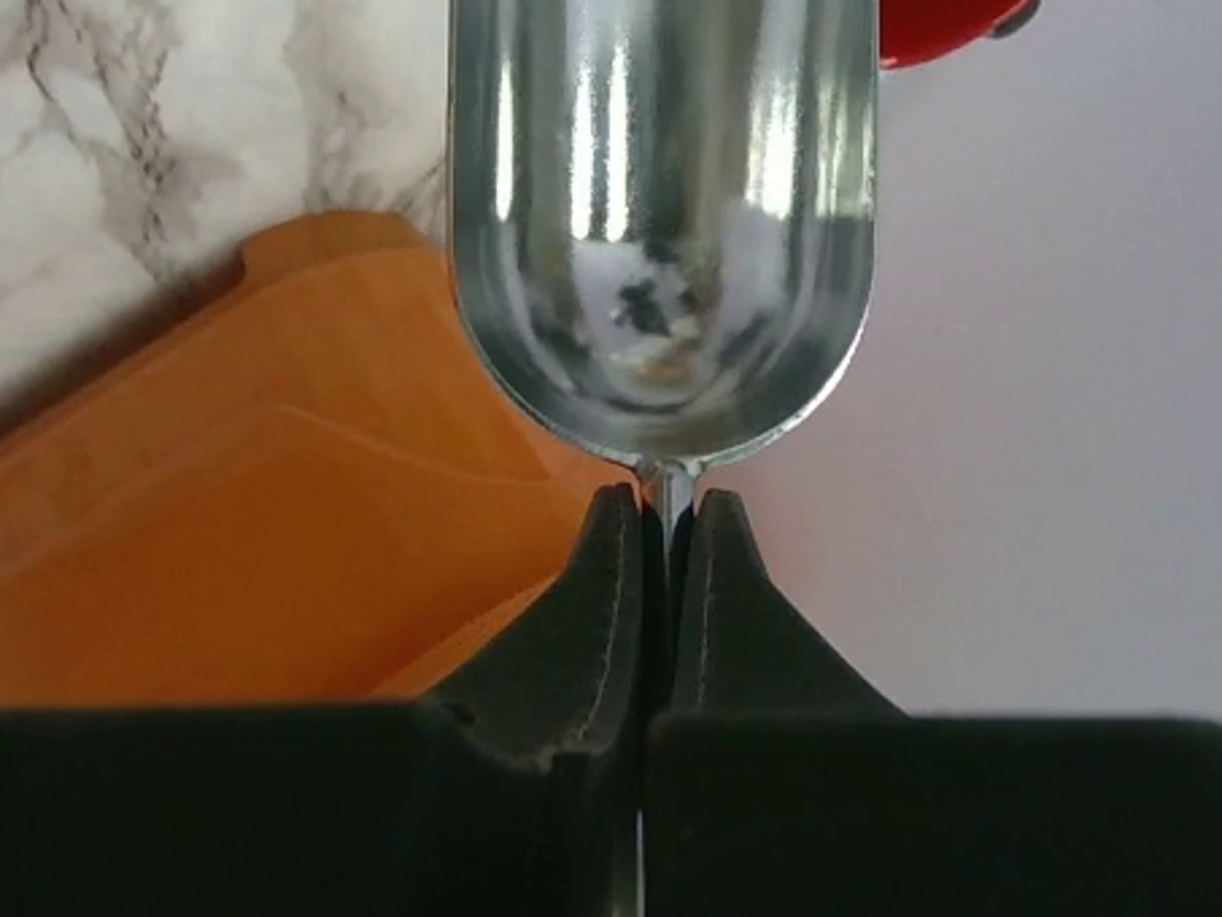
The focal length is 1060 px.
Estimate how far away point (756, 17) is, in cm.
12.9
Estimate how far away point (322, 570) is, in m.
0.28
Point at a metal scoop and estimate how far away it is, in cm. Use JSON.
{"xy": [667, 49], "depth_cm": 13.0}
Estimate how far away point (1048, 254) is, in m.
0.48
